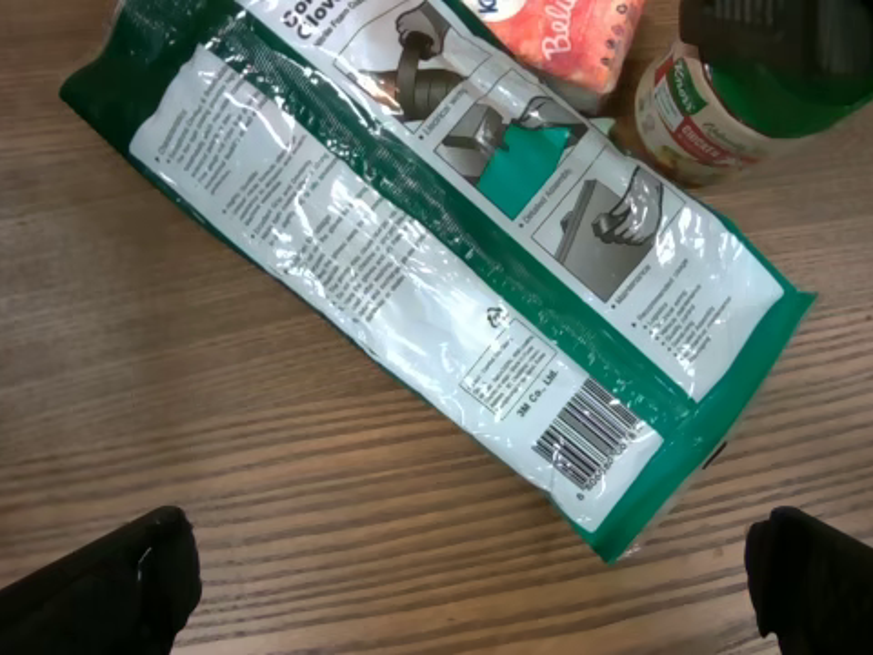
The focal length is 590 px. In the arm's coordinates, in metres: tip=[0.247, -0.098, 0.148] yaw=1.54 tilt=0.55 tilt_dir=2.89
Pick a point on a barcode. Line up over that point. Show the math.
Barcode: at (592, 433)
Spot straight below the gripper: (429, 435)
Gap right in the image ≈ 0.062 m
Gap up in the image ≈ 0.004 m
Image right, in the arm's axes = (cos(yaw), sin(yaw)) = (cos(1.54), sin(1.54)) = (0.031, 1.000)
Image up, in the arm's axes = (-sin(yaw), cos(yaw)) = (-1.000, 0.031)
Move = gap right · image right + gap up · image up = 0.062 · (0.031, 1.000) + 0.004 · (-1.000, 0.031) = (-0.002, 0.062) m
Target = tip + move = (0.247, -0.098) + (-0.002, 0.062) = (0.245, -0.036) m
Distance to move = √((-0.002)² + 0.062²) = 0.062 m
Lined up already (within 0.02 m)? 0.062 ≥ 0.02, so no
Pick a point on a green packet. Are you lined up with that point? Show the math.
Green packet: at (571, 306)
Spot straight below the gripper: (429, 435)
Gap right in the image ≈ 0.050 m
Gap up in the image ≈ 0.053 m
Image right, in the arm's axes = (cos(yaw), sin(yaw)) = (cos(1.54), sin(1.54)) = (0.031, 1.000)
Image up, in the arm's axes = (-sin(yaw), cos(yaw)) = (-1.000, 0.031)
Move = gap right · image right + gap up · image up = 0.050 · (0.031, 1.000) + 0.053 · (-1.000, 0.031) = (-0.051, 0.052) m
Target = tip + move = (0.247, -0.098) + (-0.051, 0.052) = (0.196, -0.046) m
Distance to move = √((-0.051)² + 0.052²) = 0.073 m
Lined up (within 0.02 m)? 0.073 ≥ 0.02, so no
